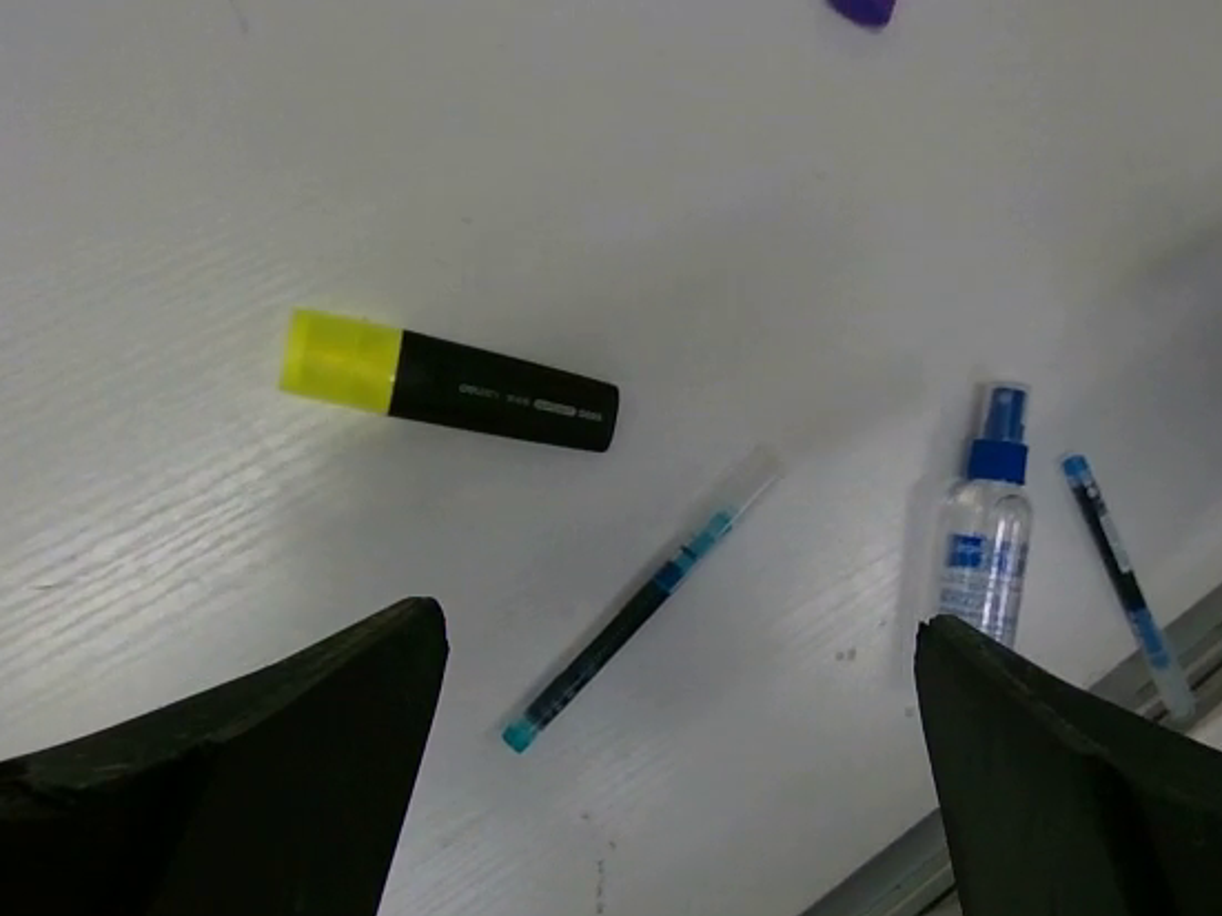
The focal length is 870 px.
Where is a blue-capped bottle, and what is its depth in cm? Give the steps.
Position in the image: (983, 517)
Opposite edges: (940, 506), (1033, 517)
Apparent size = √((1033 − 940)² + (517 − 506)²) = 94 px
True size ≈ 3.7 cm
Depth = focal length × true size / apparent size = 870 × 3.7 / 94 = 34.2 cm
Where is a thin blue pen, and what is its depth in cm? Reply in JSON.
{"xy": [1165, 668], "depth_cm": 41.0}
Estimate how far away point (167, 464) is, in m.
0.260
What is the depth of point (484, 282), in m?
0.289
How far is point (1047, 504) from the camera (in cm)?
38.1
